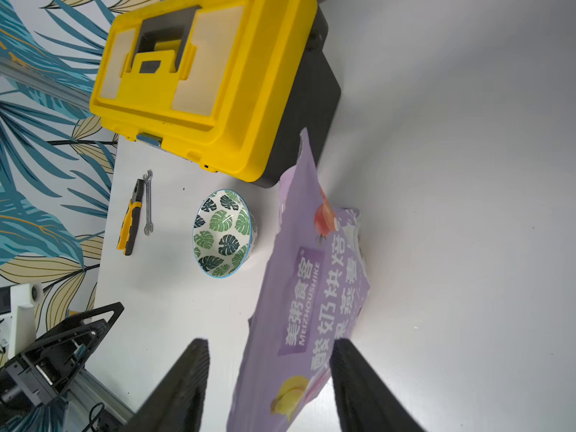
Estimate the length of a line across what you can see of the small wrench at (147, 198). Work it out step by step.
Real size ≈ 14.9 cm
Opposite edges: (147, 171), (148, 235)
Size in the image = √((148 - 147)² + (235 - 171)²) = 64 px
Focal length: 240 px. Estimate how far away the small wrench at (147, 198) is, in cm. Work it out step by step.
Distance from the camera = focal length × real size / size in the image = 240 × 14.9 / 64 = 55.9 cm
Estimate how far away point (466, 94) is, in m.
0.259
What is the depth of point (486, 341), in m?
0.225
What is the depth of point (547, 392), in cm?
20.1
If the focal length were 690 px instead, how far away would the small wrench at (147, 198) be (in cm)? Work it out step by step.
Distance from the camera = focal length × real size / size in the image = 690 × 14.9 / 64 = 160.6 cm
